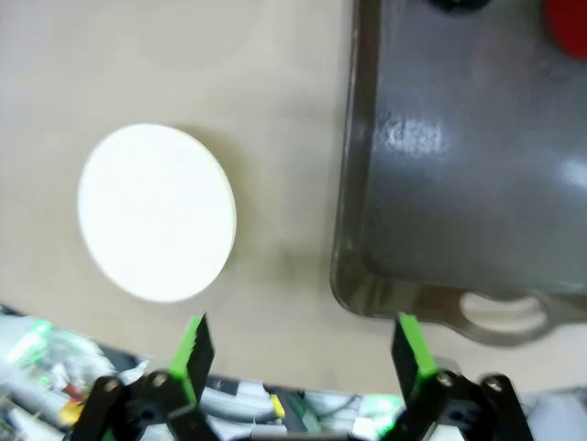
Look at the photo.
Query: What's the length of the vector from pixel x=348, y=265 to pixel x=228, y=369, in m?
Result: Best guess: 0.156 meters.
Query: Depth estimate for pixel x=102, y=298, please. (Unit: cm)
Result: It's roughly 27.7 centimeters from the lens.
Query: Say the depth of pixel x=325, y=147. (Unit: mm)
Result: Roughly 214 millimeters.
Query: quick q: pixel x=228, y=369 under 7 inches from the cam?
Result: No.
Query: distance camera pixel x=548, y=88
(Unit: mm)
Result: It's about 176 millimeters away.
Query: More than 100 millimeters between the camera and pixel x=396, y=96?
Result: Yes.
